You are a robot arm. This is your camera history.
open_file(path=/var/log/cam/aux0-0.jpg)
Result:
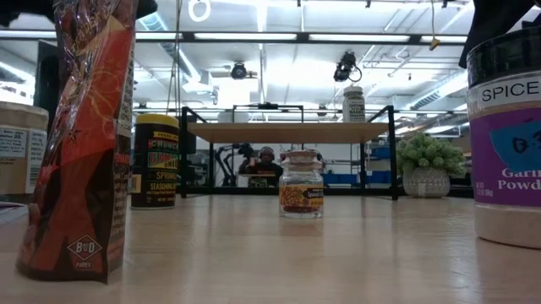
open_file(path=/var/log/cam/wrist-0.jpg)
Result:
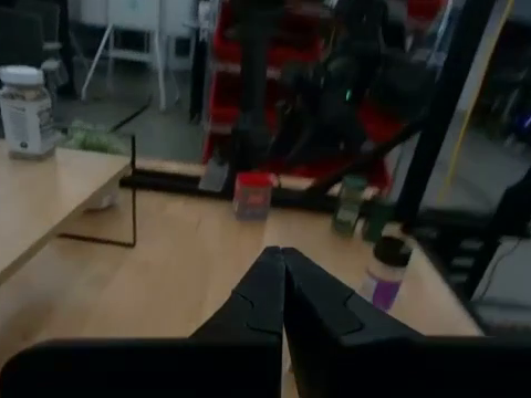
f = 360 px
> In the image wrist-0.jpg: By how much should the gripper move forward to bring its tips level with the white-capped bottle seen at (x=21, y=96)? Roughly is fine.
About 333mm.
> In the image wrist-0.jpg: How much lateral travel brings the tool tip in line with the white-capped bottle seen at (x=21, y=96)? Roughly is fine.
Left: 279mm.
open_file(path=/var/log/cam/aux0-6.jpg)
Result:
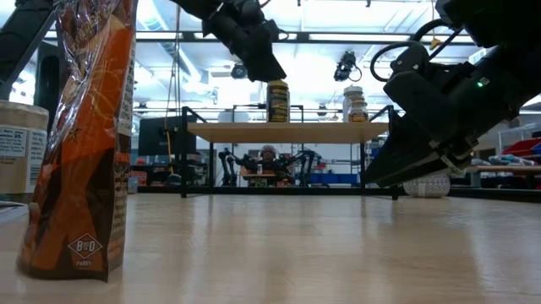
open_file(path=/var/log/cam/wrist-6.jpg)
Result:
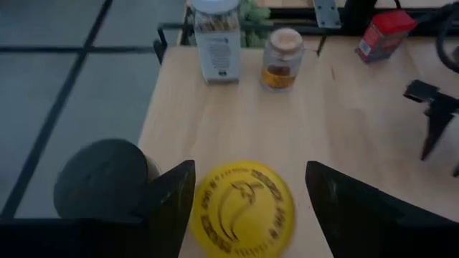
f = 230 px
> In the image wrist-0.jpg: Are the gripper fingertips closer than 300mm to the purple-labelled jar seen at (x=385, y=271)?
No.
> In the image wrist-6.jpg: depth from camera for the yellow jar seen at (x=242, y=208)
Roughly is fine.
About 95mm.
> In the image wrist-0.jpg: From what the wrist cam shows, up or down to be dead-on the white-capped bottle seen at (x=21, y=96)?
Up.
